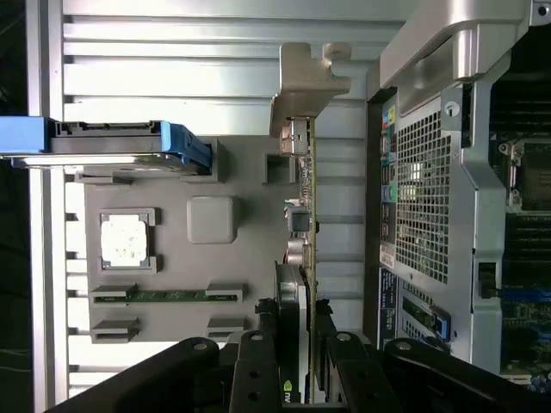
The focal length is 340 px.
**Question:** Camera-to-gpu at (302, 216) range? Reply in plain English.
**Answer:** Maybe 5.8 inches.

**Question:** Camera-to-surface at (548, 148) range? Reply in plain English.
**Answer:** Maybe 12.9 inches.

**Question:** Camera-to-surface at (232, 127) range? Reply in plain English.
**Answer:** Maybe 13.6 inches.

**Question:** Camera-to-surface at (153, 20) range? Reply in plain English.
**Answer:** Maybe 13.4 inches.

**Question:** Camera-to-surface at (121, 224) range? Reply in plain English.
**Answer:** Maybe 13.0 inches.

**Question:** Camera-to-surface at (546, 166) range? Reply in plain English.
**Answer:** Maybe 12.9 inches.

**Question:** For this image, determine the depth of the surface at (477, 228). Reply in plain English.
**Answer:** It's about 7.1 inches away.

